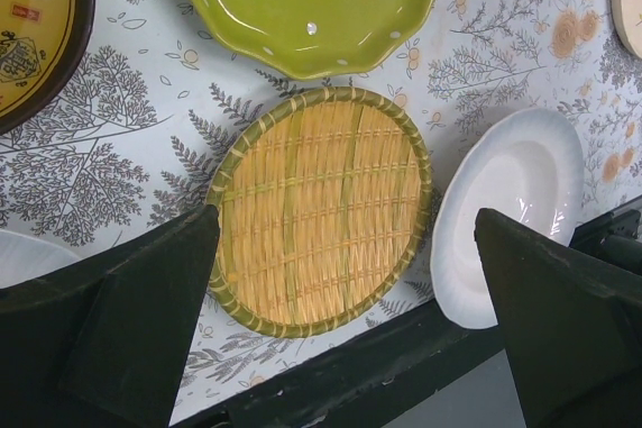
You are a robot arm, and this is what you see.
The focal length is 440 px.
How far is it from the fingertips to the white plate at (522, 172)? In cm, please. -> Roughly 32.8 cm
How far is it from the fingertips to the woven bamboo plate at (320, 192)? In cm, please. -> Roughly 15.7 cm
